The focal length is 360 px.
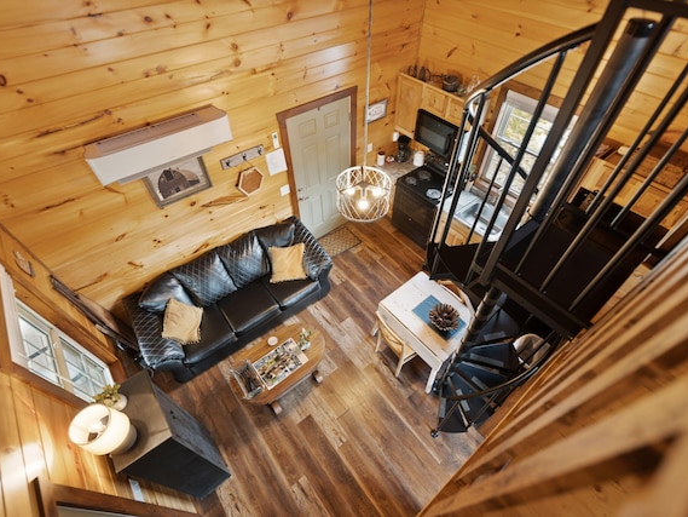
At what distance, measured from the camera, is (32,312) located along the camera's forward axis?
278 cm

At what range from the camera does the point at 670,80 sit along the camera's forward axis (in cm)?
256

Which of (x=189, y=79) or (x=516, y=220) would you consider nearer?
(x=516, y=220)

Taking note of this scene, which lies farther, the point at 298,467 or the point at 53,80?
the point at 298,467

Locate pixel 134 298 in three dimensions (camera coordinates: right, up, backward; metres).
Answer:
(-2.25, -0.43, -3.92)

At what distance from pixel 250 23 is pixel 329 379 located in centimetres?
356

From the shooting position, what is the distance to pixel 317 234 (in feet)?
17.7

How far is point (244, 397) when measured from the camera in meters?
3.51

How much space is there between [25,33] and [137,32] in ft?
2.17

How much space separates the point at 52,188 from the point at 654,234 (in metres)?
4.38

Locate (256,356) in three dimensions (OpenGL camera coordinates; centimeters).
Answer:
(-91, -103, -377)

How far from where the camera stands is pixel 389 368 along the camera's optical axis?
4.04 metres

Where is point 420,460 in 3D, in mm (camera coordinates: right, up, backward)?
(733, -1932, -3397)

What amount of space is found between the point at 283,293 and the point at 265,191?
1250 millimetres

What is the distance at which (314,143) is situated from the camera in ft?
14.4

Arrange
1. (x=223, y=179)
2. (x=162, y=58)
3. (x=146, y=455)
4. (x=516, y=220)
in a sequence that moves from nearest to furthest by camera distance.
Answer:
(x=516, y=220)
(x=146, y=455)
(x=162, y=58)
(x=223, y=179)

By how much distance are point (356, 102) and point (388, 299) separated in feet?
8.09

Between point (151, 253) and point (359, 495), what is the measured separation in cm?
318

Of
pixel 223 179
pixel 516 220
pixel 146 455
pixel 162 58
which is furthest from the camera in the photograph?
pixel 223 179

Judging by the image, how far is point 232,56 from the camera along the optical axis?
323 centimetres

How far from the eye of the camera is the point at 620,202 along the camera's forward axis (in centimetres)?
279

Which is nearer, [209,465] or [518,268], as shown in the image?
[518,268]

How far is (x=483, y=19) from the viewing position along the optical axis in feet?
11.5
